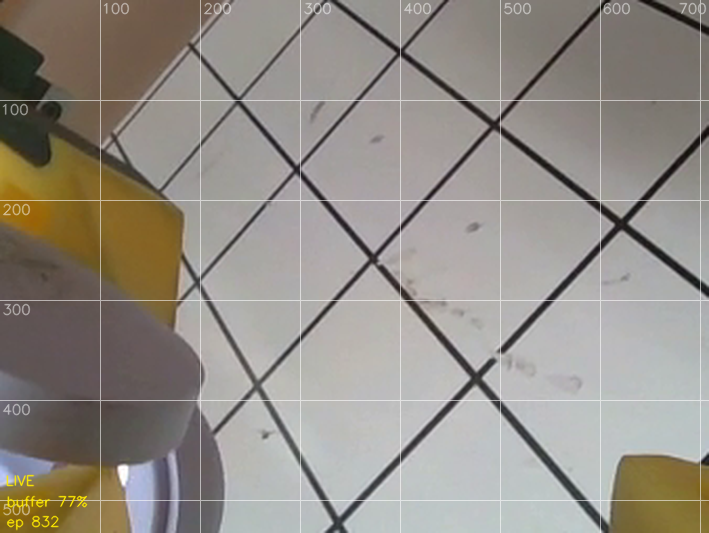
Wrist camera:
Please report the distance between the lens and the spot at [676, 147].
Roughly 38.5 centimeters.
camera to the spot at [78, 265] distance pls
12.1 centimeters.
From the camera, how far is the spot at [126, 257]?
It's roughly 13.9 centimeters from the lens.
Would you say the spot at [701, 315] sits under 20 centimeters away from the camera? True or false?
false
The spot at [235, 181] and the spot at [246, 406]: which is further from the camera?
The spot at [235, 181], it's more distant.
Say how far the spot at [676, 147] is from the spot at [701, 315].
Somewhere around 8.3 centimeters.
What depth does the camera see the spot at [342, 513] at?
Approximately 42.0 centimeters.
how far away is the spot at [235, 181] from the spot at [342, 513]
Approximately 24.4 centimeters.
